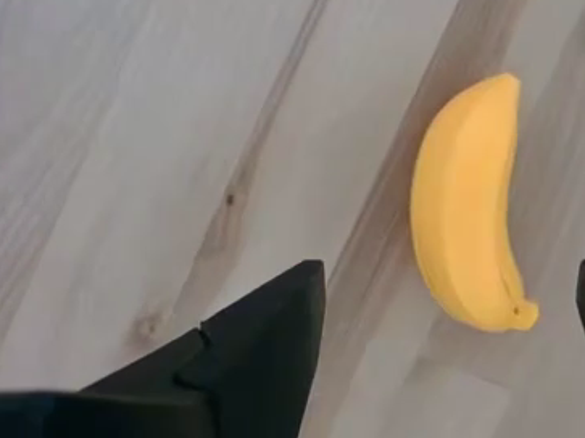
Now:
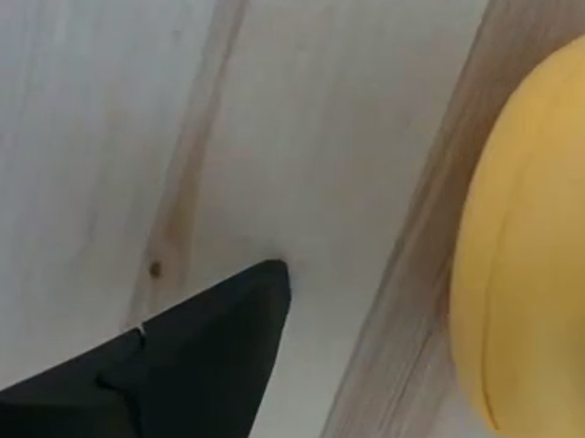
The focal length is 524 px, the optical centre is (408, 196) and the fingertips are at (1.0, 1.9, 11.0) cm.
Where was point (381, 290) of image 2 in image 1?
[354, 228]
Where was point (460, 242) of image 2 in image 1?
[412, 196]
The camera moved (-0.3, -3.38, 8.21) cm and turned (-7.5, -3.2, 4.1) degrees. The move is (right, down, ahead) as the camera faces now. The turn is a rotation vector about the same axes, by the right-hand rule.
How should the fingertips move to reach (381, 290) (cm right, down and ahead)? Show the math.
In image 1: (354, 228)
Lens distortion: small
With the camera's turn undone = (354, 228) rotated by (7.5, 3.2, -4.1) degrees = (383, 162)
Parallax in y = 162 - 290 = -128 px
Pixels from centre = 162 - 196 = -34 px
Depth = (focal length * move down - pixels from centre * move ahead) / parallax = (524 * (-3.38) - (-34) * 8.21) / (-128) = (-1771.12 - (-279.14)) / (-128) = -1491.98 / (-128) = 11.7 cm
Right of the camera = (x - centre x) * depth / focal length = (381 - 408) * 11.7 / 524 = -0.6 cm
Down from the camera = (y - centre y) * depth / focal length = (290 - 196) * 11.7 / 524 = 2.1 cm
From the fingertips = (right, down, depth) - fingertips = (-0.6, 2.1, 11.7) - (1.0, 1.9, 11.0) = (-1.6, 0.2, 0.7) cm
Between the fingers? maybe
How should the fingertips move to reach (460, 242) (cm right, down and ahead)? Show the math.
In image 1: (412, 196)
Lens distortion: small
With the camera's turn undone = (412, 196) rotated by (7.5, 3.2, -4.1) degrees = (439, 126)
Parallax in y = 126 - 242 = -116 px
Pixels from centre = 126 - 196 = -70 px
Depth = (focal length * move down - pixels from centre * move ahead) / parallax = (524 * (-3.38) - (-70) * 8.21) / (-116) = (-1771.12 - (-574.7)) / (-116) = -1196.42 / (-116) = 10.3 cm
Right of the camera = (x - centre x) * depth / focal length = (460 - 408) * 10.3 / 524 = 1.0 cm
Down from the camera = (y - centre y) * depth / focal length = (242 - 196) * 10.3 / 524 = 0.9 cm
From the fingertips = (right, down, depth) - fingertips = (1.0, 0.9, 10.3) - (1.0, 1.9, 11.0) = (0.0, -1.0, -0.7) cm
Between the fingers? maybe
